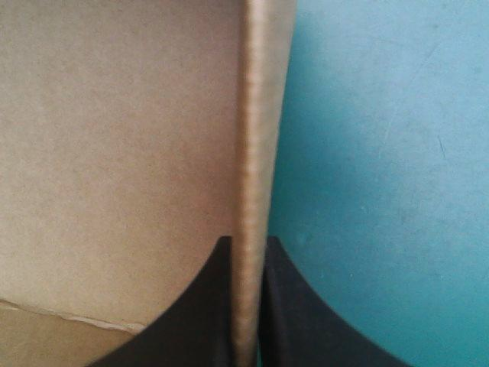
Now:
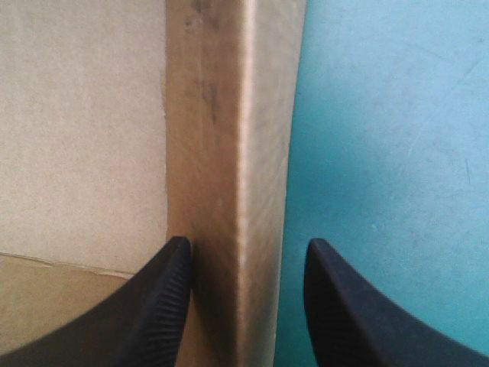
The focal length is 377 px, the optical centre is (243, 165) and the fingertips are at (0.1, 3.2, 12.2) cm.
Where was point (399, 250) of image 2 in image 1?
[390, 228]
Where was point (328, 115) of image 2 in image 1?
[310, 110]
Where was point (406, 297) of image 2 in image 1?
[402, 272]
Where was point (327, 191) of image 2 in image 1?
[316, 180]
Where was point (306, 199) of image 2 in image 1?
[298, 191]
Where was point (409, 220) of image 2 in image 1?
[394, 198]
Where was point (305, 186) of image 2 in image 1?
[296, 178]
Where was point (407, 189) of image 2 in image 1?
[389, 170]
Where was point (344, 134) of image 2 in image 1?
[326, 125]
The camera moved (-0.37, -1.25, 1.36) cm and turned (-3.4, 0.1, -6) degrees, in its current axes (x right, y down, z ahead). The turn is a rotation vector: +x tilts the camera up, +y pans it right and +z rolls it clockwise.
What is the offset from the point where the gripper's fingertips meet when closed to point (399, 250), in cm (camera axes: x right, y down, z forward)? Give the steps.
Same point in image 1: (390, 228)
Lens distortion: small
Without the rotation = (390, 228) rotated by (3.4, -0.1, 6) degrees = (382, 220)
Shift in y = 220 - 250 = -30 px
Pixels from centre = 220 - 165 = 55 px
Depth = (focal length * move down - pixels from centre * move ahead) / shift = (377 * (-1.25) - 55 * 1.36) / (-30) = (-471.25 - 74.8) / (-30) = -546.05 / (-30) = 18.2 cm
Right of the camera = (x - centre x) * depth / focal length = (399 - 243) * 18.2 / 377 = 7.5 cm
Down from the camera = (y - centre y) * depth / focal length = (250 - 165) * 18.2 / 377 = 4.1 cm
Offset = (right, down, depth) - fingertips = (7.5, 4.1, 18.2) - (0.1, 3.2, 12.2) = (7.4, 0.9, 6.0) cm
Between the fingers? no
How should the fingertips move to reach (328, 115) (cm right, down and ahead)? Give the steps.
Same point in image 1: (310, 110)
Lens distortion: small
Without the rotation = (310, 110) rotated by (3.4, -0.1, 6) degrees = (317, 94)
Shift in y = 94 - 115 = -21 px
Pixels from centre = 94 - 165 = -71 px
Depth = (focal length * move down - pixels from centre * move ahead) / shift = (377 * (-1.25) - (-71) * 1.36) / (-21) = (-471.25 - (-96.56)) / (-21) = -374.69 / (-21) = 17.8 cm
Right of the camera = (x - centre x) * depth / focal length = (328 - 243) * 17.8 / 377 = 4.0 cm
Down from the camera = (y - centre y) * depth / focal length = (115 - 165) * 17.8 / 377 = -2.4 cm
Offset = (right, down, depth) - fingertips = (4.0, -2.4, 17.8) - (0.1, 3.2, 12.2) = (3.9, -5.6, 5.6) cm
Between the fingers? no
